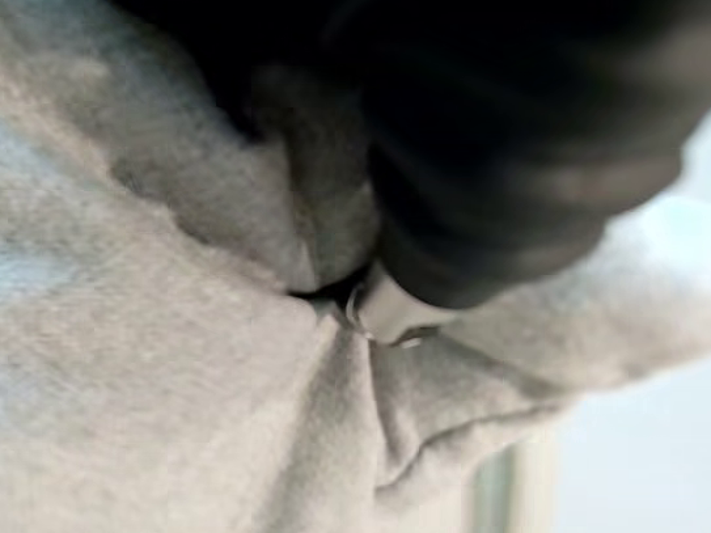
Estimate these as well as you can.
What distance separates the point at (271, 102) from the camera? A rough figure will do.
0.08 m
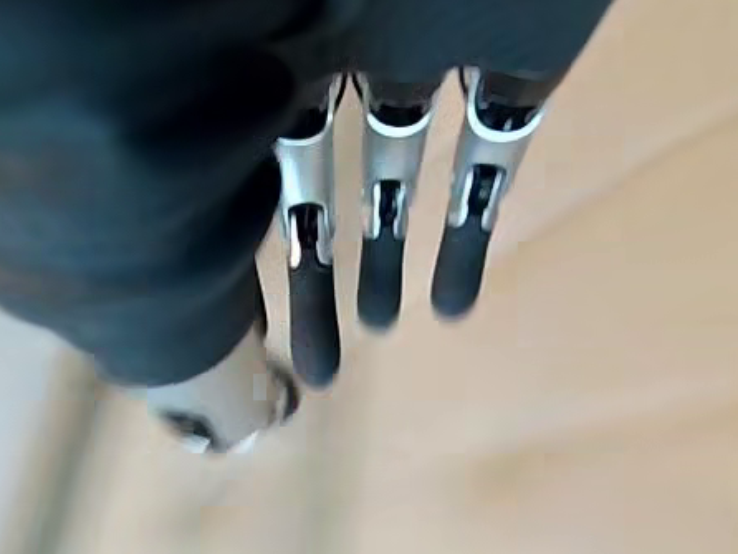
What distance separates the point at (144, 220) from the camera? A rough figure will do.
0.07 m
